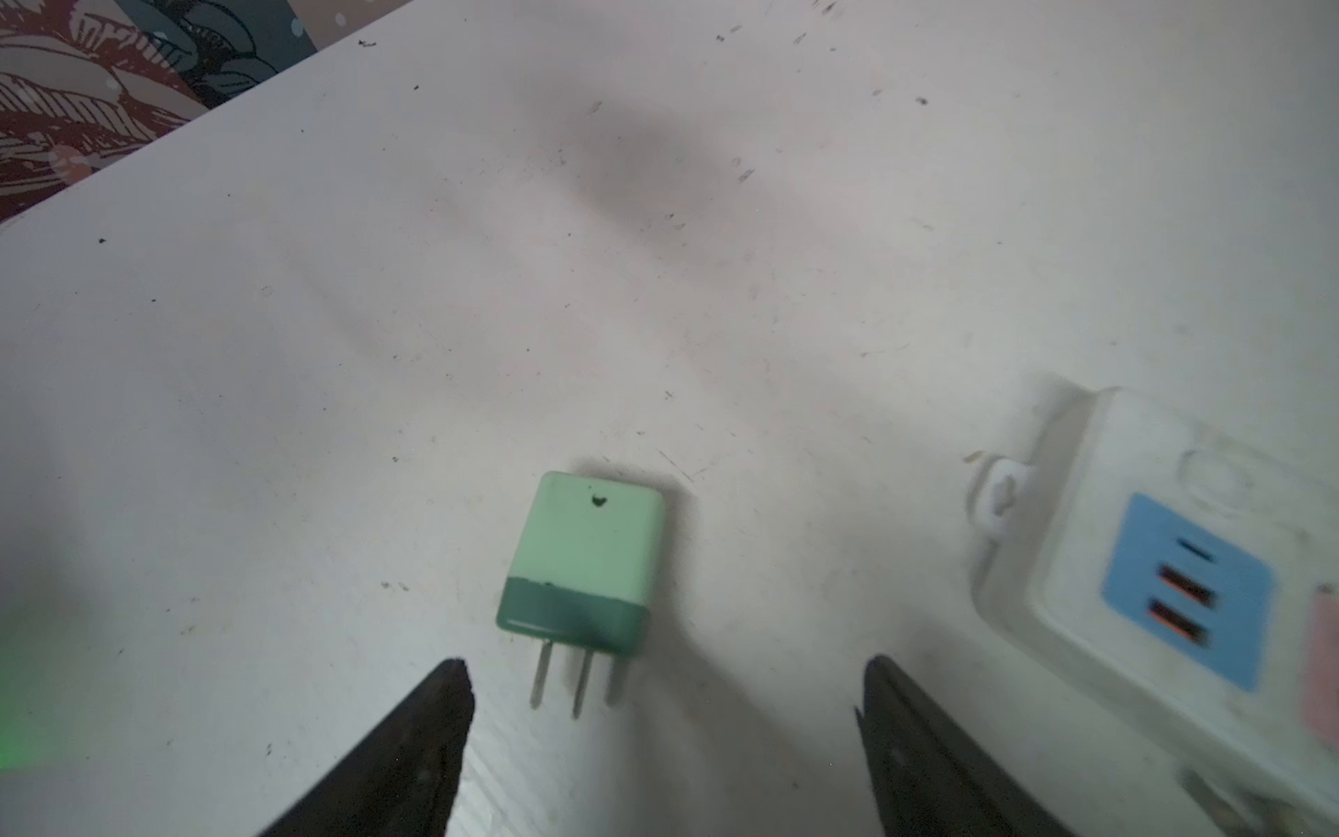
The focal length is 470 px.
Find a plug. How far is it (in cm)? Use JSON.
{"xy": [579, 585], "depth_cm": 13.0}
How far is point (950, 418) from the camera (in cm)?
17.4
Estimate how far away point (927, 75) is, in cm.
26.2
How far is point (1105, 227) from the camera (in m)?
0.209
